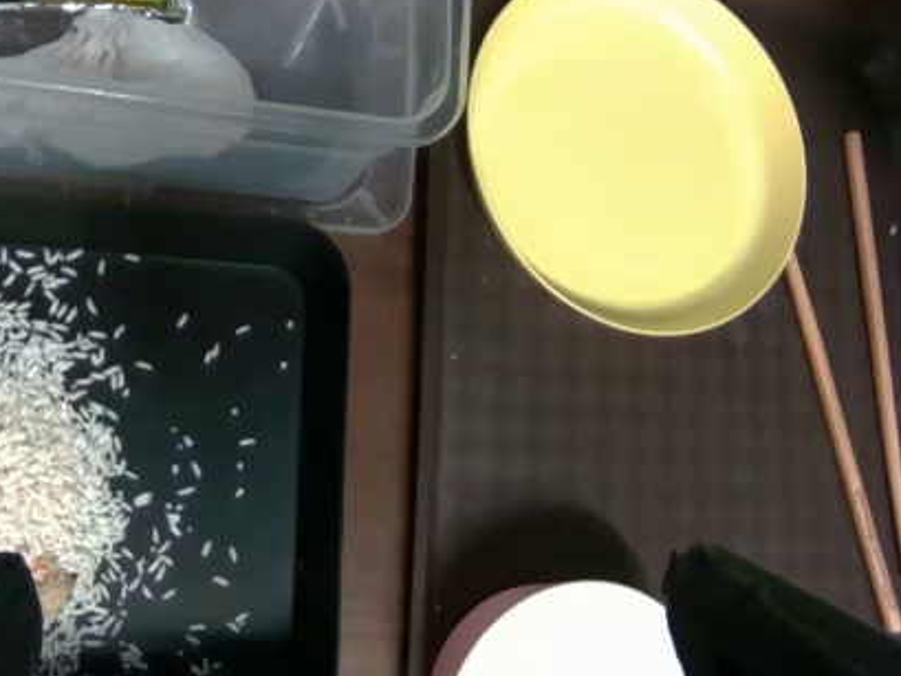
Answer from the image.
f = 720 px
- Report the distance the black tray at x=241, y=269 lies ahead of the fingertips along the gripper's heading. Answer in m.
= 0.215
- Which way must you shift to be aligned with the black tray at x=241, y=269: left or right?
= left
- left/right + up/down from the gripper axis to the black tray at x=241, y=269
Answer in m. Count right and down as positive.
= (-0.045, 0.037)
